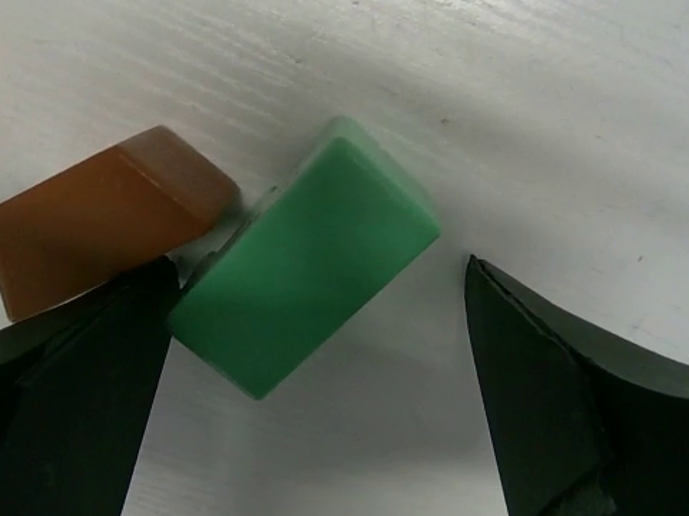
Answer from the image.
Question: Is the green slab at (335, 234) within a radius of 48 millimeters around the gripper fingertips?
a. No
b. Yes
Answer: b.

